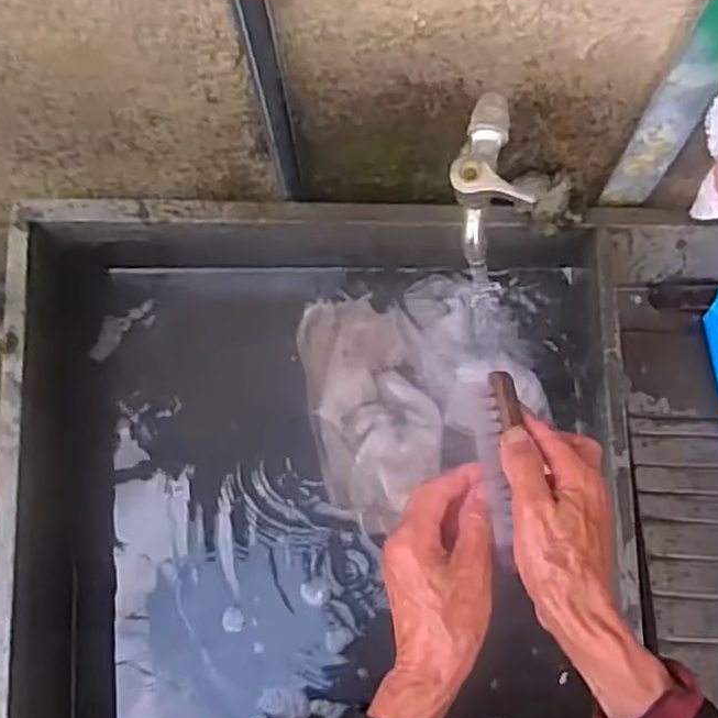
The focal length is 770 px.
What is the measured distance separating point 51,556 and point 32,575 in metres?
0.039

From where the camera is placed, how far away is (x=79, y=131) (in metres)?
0.757

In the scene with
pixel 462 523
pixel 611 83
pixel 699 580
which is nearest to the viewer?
pixel 462 523

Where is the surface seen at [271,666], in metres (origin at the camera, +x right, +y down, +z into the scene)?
(-0.088, 0.317, 0.784)

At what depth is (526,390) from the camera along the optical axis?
0.849 m

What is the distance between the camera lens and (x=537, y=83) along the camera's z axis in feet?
2.098

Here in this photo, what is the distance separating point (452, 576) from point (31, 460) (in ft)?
1.564

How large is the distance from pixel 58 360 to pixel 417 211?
386 mm

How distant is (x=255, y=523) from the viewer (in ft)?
2.696

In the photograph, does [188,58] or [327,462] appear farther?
[327,462]

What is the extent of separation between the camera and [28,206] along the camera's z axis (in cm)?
80.6

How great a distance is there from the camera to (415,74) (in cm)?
63.7

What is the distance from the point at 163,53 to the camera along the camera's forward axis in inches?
25.03

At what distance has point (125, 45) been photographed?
24.82 inches

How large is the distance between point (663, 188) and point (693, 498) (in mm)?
328

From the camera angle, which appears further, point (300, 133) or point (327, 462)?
point (327, 462)

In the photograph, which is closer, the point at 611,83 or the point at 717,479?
the point at 611,83

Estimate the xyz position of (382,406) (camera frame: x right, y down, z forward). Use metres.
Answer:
(0.029, 0.054, 0.847)

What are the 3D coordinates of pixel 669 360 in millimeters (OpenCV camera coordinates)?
(366, 2, 874)

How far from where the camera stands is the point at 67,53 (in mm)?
638

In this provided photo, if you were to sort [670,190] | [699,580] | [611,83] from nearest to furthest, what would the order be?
[611,83], [699,580], [670,190]

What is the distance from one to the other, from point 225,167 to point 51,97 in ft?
0.540

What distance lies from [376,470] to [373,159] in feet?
1.031
